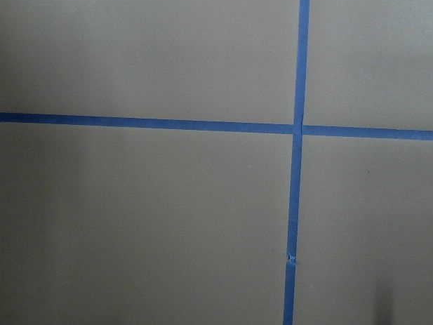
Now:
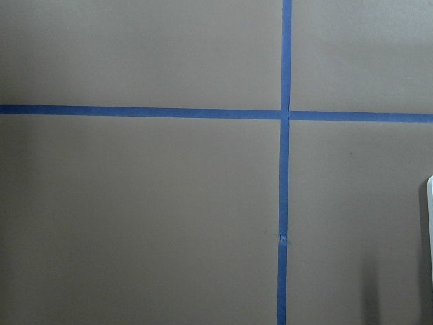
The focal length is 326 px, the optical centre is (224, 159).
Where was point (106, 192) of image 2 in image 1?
[113, 203]
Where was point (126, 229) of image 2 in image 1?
[132, 240]
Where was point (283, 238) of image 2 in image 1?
[291, 258]
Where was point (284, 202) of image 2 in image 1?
[294, 221]
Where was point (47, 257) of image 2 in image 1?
[55, 264]
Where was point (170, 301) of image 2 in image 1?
[174, 315]
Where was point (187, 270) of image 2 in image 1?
[191, 285]
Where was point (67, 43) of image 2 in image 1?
[79, 53]
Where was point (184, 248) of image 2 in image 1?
[189, 263]
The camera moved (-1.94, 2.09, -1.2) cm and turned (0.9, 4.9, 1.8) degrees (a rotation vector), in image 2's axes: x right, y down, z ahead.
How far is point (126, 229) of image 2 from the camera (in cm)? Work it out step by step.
Same point in image 1: (132, 240)
Lens distortion: small
Without the rotation = (132, 240) rotated by (-0.9, -4.9, -1.8) degrees = (103, 251)
Disparity in x = 103 - 126 = -23 px
Pixels from centre = 103 - 224 = -121 px
Depth = (focal length · move right - pixels from centre · move ahead) / disparity = (326 · (-1.94) - (-121) · (-1.2)) / (-23) = (-632.44 - 145.2) / (-23) = -777.64 / (-23) = 33.8 cm
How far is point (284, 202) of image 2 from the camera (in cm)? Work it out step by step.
Same point in image 1: (294, 221)
Lens distortion: small
Without the rotation = (294, 221) rotated by (-0.9, -4.9, -1.8) degrees = (267, 224)
Disparity in y = 224 - 202 = 22 px
Pixels from centre = 224 - 159 = 65 px
Depth = (focal length · move down - pixels from centre · move ahead) / disparity = (326 · 2.09 - 65 · (-1.2)) / 22 = (681.34 - (-78)) / 22 = 759.34 / 22 = 34.5 cm
